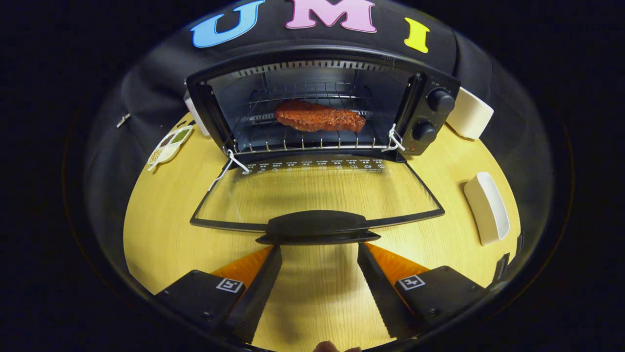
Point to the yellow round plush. This image doesn't seem to have a yellow round plush in it.
